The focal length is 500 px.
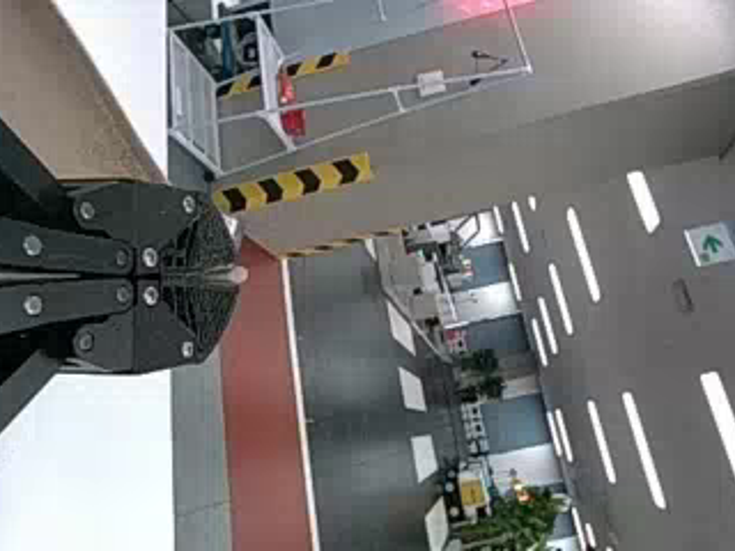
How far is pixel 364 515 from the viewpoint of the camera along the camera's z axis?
3.736m

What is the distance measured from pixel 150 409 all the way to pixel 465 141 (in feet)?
6.566

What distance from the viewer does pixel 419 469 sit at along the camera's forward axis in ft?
20.836

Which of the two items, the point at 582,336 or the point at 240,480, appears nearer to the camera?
the point at 240,480

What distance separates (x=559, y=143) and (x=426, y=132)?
0.661 meters

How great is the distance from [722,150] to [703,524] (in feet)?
11.308

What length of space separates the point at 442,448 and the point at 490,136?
7.728 m

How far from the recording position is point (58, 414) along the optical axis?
37.7 cm

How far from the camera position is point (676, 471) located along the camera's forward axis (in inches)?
179.84

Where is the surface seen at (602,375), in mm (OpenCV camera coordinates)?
(3236, 1373, 6607)

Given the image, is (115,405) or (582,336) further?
(582,336)

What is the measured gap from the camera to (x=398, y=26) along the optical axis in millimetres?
2454

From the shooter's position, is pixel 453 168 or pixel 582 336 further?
pixel 582 336

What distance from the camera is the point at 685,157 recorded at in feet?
8.574

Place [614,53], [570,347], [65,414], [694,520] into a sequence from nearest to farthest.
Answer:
[65,414] → [614,53] → [694,520] → [570,347]

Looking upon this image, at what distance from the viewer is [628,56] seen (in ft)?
6.923

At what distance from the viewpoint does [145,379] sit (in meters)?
0.473

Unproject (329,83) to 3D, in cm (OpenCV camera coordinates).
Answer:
(-18.3, -95.4, 248.8)

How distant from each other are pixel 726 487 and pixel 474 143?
3414 mm

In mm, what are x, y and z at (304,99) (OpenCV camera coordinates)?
(-308, -873, 2498)

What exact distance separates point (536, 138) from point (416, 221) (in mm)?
865

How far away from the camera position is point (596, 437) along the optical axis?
25.665 feet

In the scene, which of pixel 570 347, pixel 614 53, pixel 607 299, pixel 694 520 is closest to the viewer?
pixel 614 53
